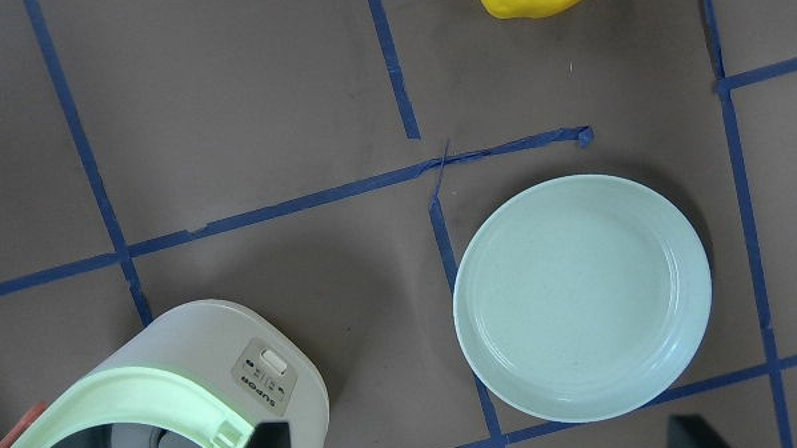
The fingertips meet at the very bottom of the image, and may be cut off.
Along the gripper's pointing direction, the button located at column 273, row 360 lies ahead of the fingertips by 26.6 cm.
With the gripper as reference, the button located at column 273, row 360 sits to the left.
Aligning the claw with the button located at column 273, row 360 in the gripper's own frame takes 12.2 cm to the left and 7.3 cm down.
